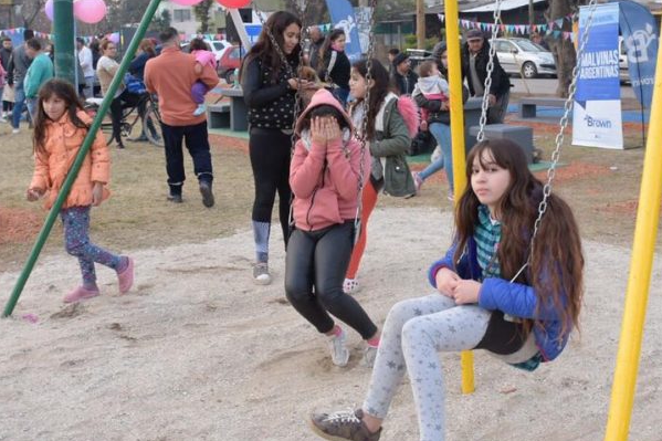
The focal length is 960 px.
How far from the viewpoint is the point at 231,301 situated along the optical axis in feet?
20.6

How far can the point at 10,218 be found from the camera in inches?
374

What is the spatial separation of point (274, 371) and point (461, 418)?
3.62ft

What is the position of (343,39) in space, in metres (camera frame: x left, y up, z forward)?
(-0.14, 2.11, 11.07)

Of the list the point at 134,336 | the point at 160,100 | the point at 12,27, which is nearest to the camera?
the point at 134,336

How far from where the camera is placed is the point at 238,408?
4.52 metres

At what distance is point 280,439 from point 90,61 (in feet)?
54.3

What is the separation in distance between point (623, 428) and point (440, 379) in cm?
69

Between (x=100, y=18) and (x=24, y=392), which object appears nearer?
(x=24, y=392)

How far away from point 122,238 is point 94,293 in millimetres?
2037

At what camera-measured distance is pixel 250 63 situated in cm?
608

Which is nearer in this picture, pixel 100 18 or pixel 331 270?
pixel 331 270

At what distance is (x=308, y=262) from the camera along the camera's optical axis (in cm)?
461

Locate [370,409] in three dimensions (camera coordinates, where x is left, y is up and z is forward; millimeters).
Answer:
(-140, -657, 3398)

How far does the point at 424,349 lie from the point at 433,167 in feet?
22.9

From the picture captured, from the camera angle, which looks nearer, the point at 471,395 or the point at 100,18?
the point at 471,395

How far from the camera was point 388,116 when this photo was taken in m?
6.15

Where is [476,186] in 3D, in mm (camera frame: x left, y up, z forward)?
(-495, 116, 3245)

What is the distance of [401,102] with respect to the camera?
6.18 m

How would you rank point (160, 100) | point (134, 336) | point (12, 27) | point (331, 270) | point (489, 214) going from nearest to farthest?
point (489, 214), point (331, 270), point (134, 336), point (160, 100), point (12, 27)

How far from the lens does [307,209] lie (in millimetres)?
4651

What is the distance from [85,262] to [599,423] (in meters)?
3.52

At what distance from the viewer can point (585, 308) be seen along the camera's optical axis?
5.84m
